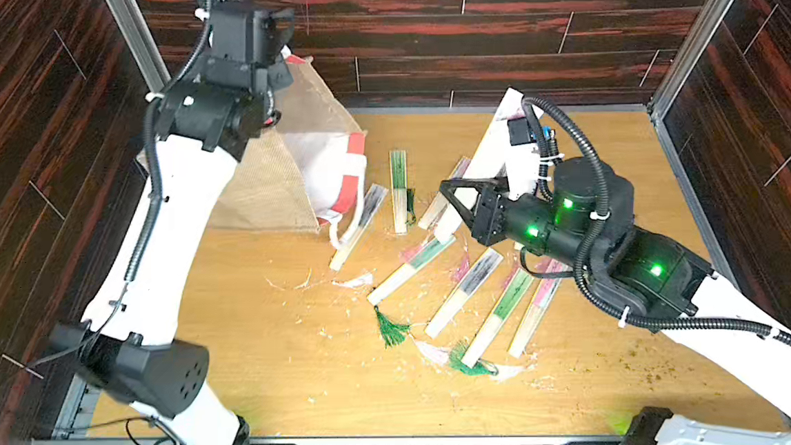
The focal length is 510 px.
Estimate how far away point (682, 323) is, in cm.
45.4
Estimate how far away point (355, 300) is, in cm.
91.5
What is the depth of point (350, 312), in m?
0.907
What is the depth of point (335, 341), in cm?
87.5
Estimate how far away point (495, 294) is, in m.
0.915
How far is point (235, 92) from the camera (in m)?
0.484
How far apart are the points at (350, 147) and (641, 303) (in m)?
0.546
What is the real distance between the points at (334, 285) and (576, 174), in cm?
58.1
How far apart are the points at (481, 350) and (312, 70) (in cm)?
54.3
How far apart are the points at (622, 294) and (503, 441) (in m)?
0.455
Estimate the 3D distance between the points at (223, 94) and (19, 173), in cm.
48.8
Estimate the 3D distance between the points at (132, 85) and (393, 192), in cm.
59.7
